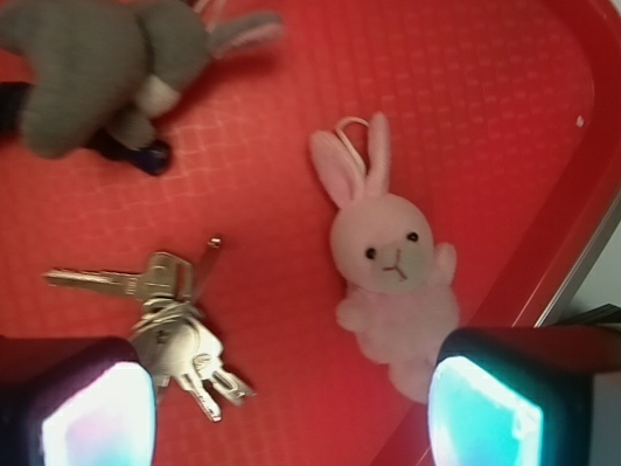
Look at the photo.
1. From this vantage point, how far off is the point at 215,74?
14.5 cm.
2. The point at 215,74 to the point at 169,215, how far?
5.8 cm.
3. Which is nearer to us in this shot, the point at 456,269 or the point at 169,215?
The point at 169,215.
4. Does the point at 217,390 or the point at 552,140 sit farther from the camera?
The point at 552,140.
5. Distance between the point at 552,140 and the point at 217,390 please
19.2 cm.
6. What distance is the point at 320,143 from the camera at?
14.1 cm.
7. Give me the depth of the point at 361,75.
15.9 cm.
